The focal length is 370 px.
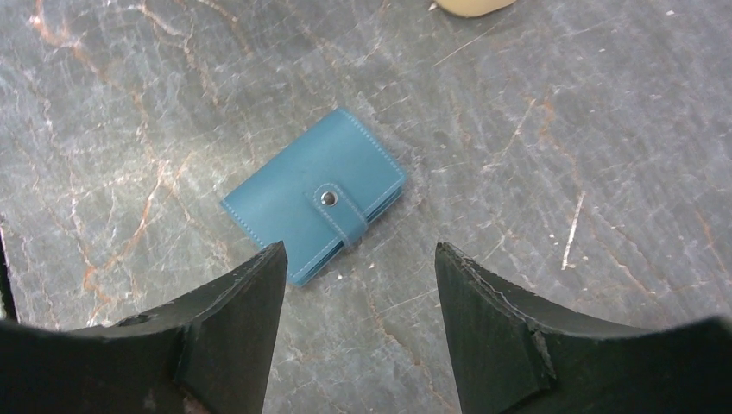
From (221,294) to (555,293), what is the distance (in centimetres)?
27.9

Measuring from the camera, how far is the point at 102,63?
253 mm

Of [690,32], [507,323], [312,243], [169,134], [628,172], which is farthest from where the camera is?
[690,32]

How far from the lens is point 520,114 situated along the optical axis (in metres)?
0.312

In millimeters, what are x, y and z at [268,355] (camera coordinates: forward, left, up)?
(119, 31, -47)

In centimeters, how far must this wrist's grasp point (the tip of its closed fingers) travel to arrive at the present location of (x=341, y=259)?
11.8

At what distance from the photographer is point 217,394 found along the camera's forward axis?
79mm

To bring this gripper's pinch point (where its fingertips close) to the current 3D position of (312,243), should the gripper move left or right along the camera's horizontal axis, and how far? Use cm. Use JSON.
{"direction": "left", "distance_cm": 3.1}

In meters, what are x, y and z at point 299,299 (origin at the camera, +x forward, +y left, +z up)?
(0.255, 0.044, -0.063)

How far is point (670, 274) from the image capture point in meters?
0.317

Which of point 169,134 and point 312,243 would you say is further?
point 169,134

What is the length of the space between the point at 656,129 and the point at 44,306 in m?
0.494

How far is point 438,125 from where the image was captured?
295 millimetres

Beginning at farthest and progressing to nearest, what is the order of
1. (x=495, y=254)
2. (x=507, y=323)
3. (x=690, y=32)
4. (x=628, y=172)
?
1. (x=690, y=32)
2. (x=628, y=172)
3. (x=495, y=254)
4. (x=507, y=323)

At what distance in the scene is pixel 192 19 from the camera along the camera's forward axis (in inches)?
10.64

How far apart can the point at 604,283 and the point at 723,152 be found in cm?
18.9

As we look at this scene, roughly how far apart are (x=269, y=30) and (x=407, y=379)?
27.4 cm

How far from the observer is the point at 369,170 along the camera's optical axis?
24.8cm

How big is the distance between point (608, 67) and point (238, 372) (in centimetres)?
39.3

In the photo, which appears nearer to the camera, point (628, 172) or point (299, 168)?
point (299, 168)

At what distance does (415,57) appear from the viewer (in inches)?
11.85

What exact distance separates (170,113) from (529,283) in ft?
0.962

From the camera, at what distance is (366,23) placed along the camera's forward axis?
29.7 cm

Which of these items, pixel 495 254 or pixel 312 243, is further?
pixel 495 254

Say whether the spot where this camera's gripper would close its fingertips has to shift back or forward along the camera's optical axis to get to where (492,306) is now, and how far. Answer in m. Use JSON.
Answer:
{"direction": "back", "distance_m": 0.066}

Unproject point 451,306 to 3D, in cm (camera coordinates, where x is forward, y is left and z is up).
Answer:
(12.1, -2.9, -3.2)

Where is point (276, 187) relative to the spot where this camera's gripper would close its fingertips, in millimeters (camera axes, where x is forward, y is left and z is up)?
(86, 54, 30)
